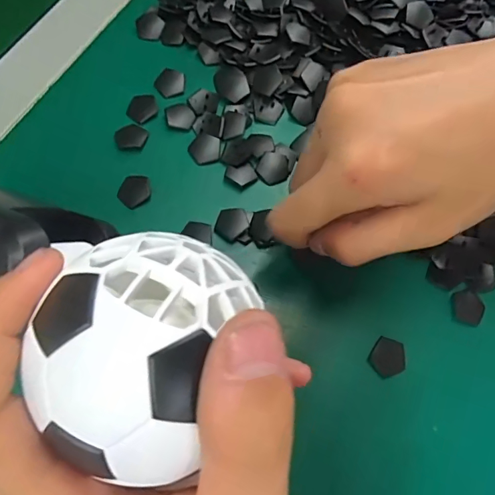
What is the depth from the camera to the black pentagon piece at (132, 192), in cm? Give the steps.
Edge pixels: (117, 192), (151, 192)
Real size across the line of sight ~ 1.9 cm
Size in the image = 151 - 117 = 34 px
Focal length ~ 440 px
Depth = focal length * real size / size in the image = 440 * 1.9 / 34 = 24.6 cm
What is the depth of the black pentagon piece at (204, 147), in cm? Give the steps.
Edge pixels: (187, 149), (220, 149)
Real size across the line of sight ~ 2.0 cm
Size in the image = 220 - 187 = 33 px
Depth = focal length * real size / size in the image = 440 * 2.0 / 33 = 26.7 cm
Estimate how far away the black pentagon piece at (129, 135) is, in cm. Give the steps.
Edge pixels: (113, 137), (148, 137)
Real size across the line of sight ~ 2.0 cm
Size in the image = 148 - 113 = 35 px
Depth = focal length * real size / size in the image = 440 * 2.0 / 35 = 25.1 cm
